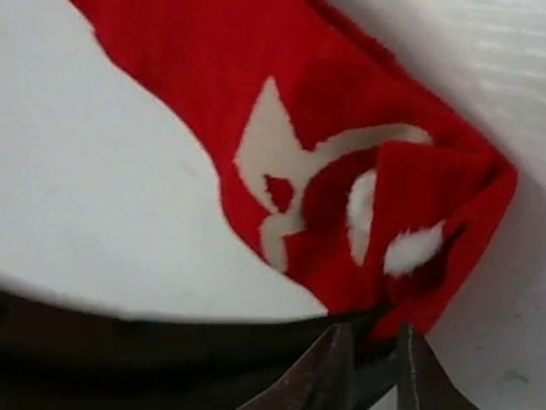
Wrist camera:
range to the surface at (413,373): 109 millimetres
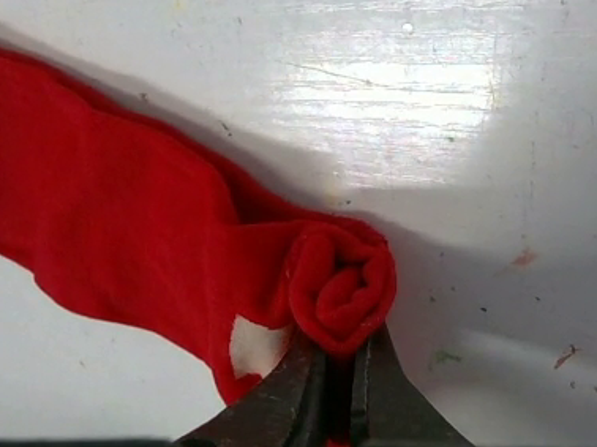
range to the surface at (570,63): 106 millimetres
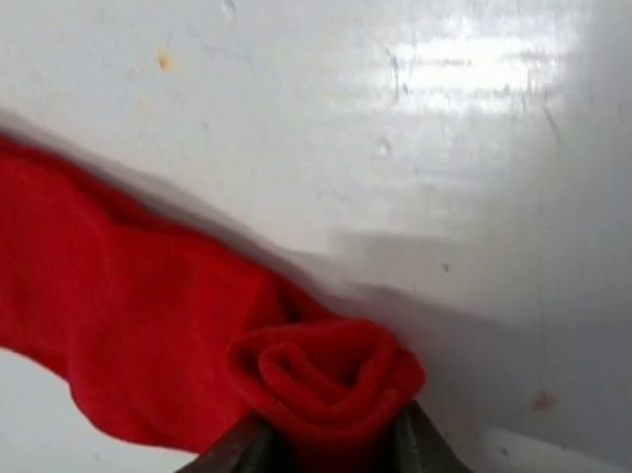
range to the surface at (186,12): 136 millimetres
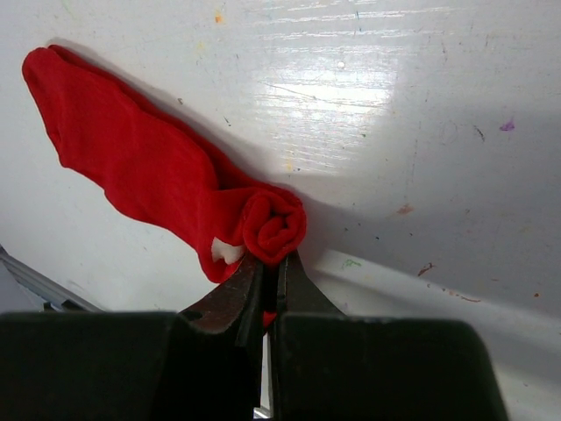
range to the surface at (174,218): 187 millimetres
